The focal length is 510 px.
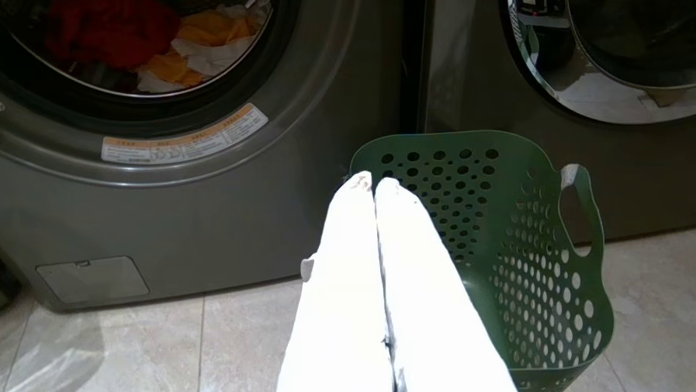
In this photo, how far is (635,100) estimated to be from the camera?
28.69 inches

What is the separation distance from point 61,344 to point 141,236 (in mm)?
278

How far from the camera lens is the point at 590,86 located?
709mm

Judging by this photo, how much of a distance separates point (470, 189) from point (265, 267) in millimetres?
377

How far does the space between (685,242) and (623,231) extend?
130mm

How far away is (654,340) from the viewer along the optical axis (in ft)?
2.749

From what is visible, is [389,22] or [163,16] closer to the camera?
[389,22]

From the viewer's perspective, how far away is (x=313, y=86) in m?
0.696

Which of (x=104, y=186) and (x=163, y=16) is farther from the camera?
(x=163, y=16)

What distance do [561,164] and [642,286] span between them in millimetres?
299

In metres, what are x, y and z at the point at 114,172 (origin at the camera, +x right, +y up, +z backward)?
(-0.335, 0.033, -0.715)

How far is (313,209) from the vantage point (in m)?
0.834

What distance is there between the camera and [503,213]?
82.2 cm

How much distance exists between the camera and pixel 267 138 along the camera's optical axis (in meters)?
0.731

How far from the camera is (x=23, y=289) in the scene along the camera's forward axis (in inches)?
36.87

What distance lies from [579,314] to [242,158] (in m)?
0.488

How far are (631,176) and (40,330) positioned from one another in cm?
106.2

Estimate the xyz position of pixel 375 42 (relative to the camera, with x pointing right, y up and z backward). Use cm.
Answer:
(3.5, 19.7, -67.0)

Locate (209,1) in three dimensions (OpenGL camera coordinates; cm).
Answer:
(-29.2, 40.4, -107.4)

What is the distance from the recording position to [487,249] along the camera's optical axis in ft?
2.883

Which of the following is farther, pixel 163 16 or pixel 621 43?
pixel 163 16
